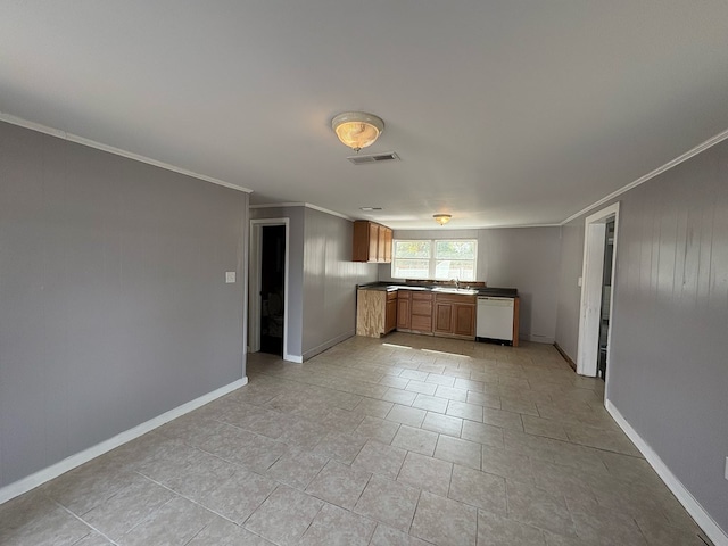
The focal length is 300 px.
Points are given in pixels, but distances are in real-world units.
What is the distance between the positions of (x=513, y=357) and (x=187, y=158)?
197 inches

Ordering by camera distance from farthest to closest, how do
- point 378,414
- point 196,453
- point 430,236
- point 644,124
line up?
1. point 430,236
2. point 378,414
3. point 196,453
4. point 644,124

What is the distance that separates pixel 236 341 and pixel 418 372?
7.66 ft

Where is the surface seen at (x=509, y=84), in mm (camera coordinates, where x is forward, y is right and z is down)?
(1288, 623, -809)

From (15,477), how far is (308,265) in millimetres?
3207

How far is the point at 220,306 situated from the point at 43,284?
55.6 inches

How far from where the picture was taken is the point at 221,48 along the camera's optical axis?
1121mm

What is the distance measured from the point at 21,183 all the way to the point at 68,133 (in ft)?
1.42

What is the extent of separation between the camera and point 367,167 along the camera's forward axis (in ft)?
8.20

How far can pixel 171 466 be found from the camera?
211 centimetres

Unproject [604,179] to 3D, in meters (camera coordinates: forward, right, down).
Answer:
(2.65, 2.13, -0.83)

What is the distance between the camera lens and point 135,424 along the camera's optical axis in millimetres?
2447

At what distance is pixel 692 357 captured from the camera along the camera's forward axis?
1.88m

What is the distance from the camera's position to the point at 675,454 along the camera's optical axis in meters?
1.99

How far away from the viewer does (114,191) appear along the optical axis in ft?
7.42

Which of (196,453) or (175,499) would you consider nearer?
(175,499)

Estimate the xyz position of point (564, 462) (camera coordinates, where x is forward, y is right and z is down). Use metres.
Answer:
(2.25, 1.51, 1.42)

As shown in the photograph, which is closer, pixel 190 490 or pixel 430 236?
pixel 190 490

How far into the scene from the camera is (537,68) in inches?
46.4

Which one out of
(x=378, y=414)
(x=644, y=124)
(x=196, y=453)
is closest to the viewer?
(x=644, y=124)

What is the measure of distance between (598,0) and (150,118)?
2.09 m

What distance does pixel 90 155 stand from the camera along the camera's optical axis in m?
2.12

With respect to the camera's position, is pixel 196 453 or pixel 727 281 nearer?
pixel 727 281
